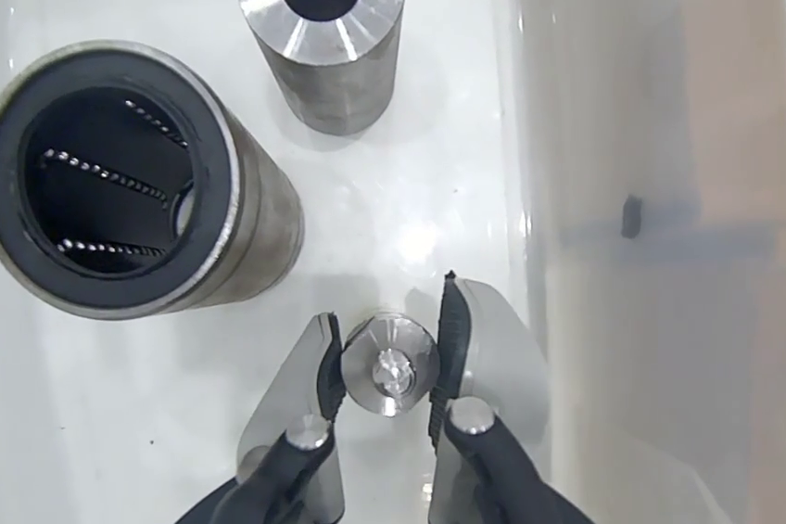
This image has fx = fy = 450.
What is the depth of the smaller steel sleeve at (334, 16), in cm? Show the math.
Physical size ≈ 3.6 cm
Opposite edges: (240, 5), (400, 24)
Size in pixels = √((400 − 240)² + (24 − 5)²) = 161 px
Depth = focal length × physical size ÷ size in pixels = 450 × 3.6 ÷ 161 = 10.1 cm
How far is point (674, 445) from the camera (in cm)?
9.4
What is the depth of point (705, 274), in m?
0.080
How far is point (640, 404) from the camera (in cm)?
10.5
